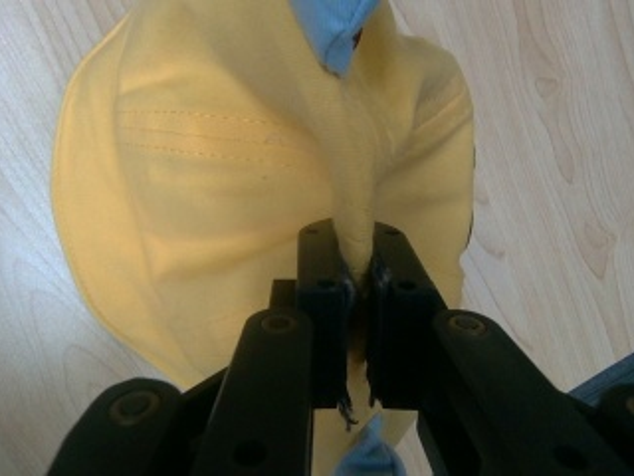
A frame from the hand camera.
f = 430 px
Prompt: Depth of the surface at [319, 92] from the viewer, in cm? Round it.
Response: ~9 centimeters

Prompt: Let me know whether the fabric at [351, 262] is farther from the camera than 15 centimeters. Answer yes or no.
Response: no

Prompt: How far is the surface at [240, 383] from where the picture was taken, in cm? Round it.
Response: ~6 centimeters

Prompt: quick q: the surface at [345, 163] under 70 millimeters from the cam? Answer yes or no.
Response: no

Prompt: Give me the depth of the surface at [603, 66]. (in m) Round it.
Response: ~0.26 meters

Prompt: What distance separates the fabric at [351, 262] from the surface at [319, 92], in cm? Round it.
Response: ~4 centimeters

